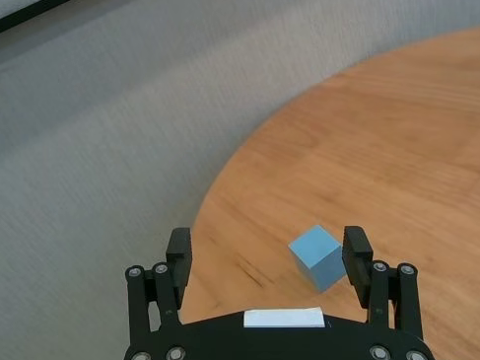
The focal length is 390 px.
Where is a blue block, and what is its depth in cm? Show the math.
Location: (316, 251)
Opposite edges: (303, 235), (337, 280)
Size in the image = √((337 − 303)² + (280 − 235)²) = 56 px
Physical size ≈ 4.2 cm
Depth = focal length × physical size ÷ size in the image = 390 × 4.2 ÷ 56 = 29.2 cm
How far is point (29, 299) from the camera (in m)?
0.54
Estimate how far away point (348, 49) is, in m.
0.56
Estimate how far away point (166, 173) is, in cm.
53.7
